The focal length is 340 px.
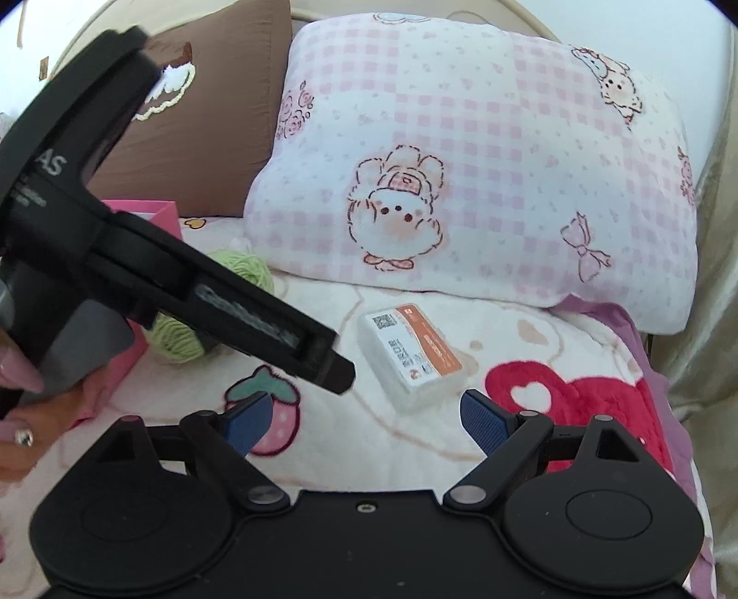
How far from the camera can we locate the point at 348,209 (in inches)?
13.63

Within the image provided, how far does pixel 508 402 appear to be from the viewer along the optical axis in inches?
10.03

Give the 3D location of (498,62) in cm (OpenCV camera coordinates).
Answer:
(16.2, -31.1, 30.7)

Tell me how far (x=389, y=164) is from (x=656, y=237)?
13.52 inches

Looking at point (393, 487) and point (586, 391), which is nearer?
point (393, 487)

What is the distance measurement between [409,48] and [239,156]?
26.8 centimetres

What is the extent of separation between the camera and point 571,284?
331 mm

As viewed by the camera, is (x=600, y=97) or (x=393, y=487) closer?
(x=393, y=487)

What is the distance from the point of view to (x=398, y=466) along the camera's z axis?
0.713ft

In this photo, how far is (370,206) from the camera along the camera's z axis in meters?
0.343

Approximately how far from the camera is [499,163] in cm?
32.9

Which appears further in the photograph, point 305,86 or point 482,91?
point 305,86

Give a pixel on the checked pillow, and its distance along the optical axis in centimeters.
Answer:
[485, 161], 33.1 centimeters

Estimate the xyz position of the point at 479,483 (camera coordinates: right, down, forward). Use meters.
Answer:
(0.023, 0.032, 0.059)

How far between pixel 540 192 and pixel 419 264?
16.1 cm

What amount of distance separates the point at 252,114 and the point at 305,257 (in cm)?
22.8

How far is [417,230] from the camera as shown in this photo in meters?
0.343

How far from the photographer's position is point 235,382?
267 millimetres
